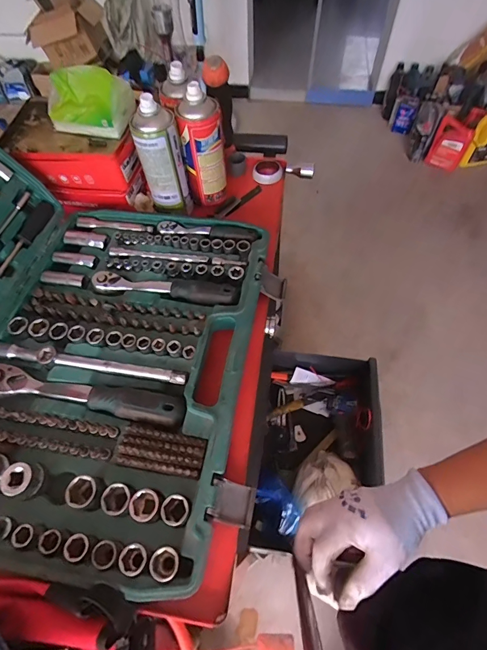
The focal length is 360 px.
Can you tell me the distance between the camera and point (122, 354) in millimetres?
441

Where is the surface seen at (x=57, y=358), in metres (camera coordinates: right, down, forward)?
(-0.227, 0.041, 0.435)

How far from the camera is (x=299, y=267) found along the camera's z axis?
6.426 ft

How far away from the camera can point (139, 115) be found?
0.481 metres

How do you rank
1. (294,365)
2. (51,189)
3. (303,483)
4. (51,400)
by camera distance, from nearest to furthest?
(51,400) < (51,189) < (303,483) < (294,365)

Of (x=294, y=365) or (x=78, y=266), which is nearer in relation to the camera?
(x=78, y=266)

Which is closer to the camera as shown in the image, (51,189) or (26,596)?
(26,596)

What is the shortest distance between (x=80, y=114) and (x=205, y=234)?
268mm

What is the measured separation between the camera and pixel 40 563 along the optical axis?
1.050 ft

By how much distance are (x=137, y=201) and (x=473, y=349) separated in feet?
6.178

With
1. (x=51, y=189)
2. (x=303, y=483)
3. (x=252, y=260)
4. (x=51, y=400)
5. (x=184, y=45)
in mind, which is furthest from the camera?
(x=184, y=45)

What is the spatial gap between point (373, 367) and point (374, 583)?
2.823ft

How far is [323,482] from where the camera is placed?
100.9 centimetres

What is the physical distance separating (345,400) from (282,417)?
0.221 meters

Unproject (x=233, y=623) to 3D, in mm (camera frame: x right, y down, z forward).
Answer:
(-33, 978, 1166)

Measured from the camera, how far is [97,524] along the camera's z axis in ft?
1.159

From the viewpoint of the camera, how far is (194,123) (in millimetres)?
498

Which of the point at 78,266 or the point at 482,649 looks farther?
the point at 78,266

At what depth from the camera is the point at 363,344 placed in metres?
1.840

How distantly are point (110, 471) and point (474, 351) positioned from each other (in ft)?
6.517

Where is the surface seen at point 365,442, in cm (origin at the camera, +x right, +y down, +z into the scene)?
(37.7, 36.4, 110.0)

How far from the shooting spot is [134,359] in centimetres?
44.0

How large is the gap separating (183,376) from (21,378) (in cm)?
19.8
